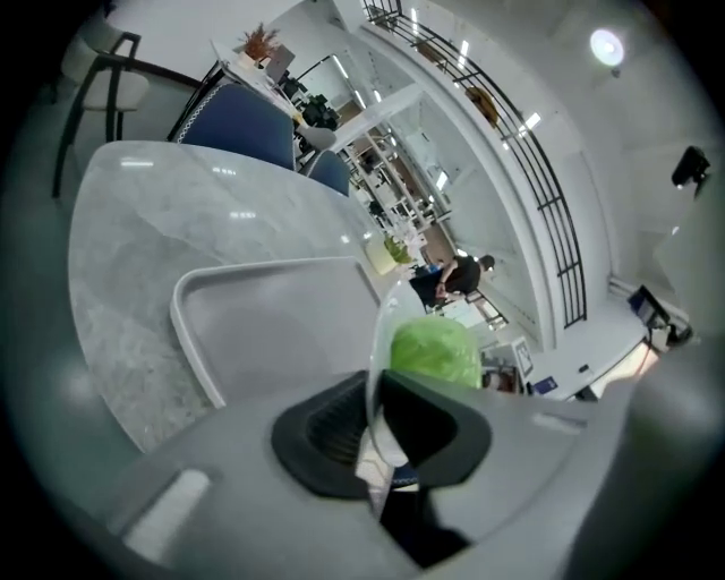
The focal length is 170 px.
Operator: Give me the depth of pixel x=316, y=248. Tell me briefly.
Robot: Pixel x=316, y=248 sits 357 millimeters from the camera.
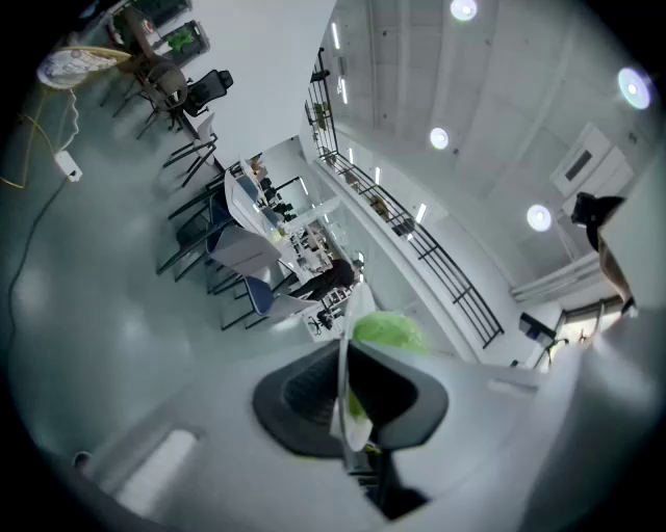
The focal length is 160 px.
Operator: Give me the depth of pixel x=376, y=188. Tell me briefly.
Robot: Pixel x=376, y=188 sits 4886 millimeters from the camera.
